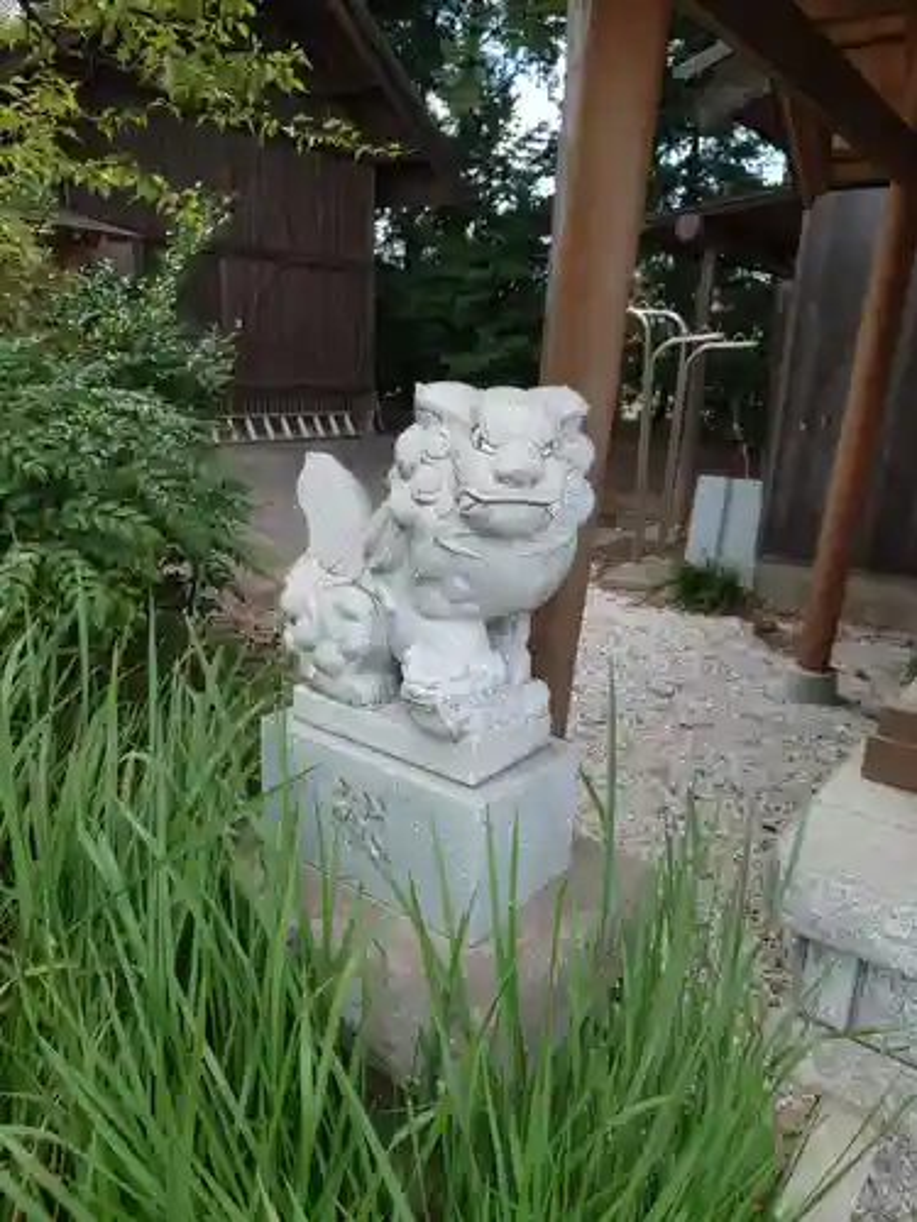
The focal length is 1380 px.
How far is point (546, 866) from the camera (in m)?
2.243
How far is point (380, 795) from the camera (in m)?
2.211
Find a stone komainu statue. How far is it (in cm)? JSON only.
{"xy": [443, 556], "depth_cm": 214.3}
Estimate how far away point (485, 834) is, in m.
2.162
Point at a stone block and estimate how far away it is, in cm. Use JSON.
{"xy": [539, 954], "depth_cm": 217.2}
